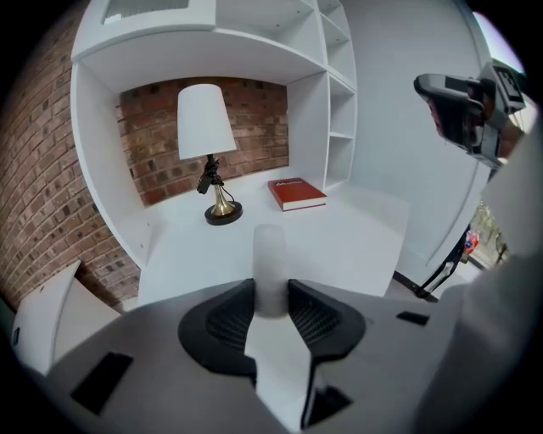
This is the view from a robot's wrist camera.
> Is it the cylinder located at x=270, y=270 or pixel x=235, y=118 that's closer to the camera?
The cylinder located at x=270, y=270.
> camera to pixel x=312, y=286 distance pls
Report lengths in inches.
3.7 inches.
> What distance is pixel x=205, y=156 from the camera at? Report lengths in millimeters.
491 millimeters.
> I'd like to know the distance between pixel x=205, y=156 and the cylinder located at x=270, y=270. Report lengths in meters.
0.567 meters.
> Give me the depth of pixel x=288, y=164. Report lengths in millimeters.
771 millimeters.
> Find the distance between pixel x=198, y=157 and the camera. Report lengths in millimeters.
474 millimeters.
